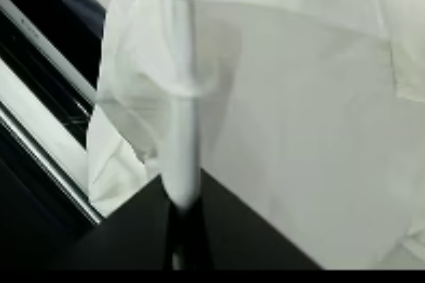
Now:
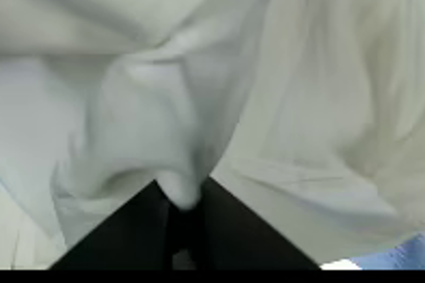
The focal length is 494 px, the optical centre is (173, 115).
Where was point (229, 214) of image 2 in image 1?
on the gripper
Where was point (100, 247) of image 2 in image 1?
on the gripper
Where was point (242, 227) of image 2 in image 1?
on the gripper
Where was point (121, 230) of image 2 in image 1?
on the gripper
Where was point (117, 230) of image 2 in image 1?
on the gripper
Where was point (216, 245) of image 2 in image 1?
on the gripper
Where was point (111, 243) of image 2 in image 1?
on the gripper
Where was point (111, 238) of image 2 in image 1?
on the gripper
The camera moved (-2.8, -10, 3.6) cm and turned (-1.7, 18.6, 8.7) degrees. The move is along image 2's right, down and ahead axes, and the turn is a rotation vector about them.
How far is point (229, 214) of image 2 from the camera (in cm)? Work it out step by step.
In image 1: it moves with the camera, so can't triangulate
Depth by eye ≈ 12.5 cm
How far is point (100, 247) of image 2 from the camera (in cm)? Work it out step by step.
In image 1: it moves with the camera, so can't triangulate
Depth by eye ≈ 11.5 cm
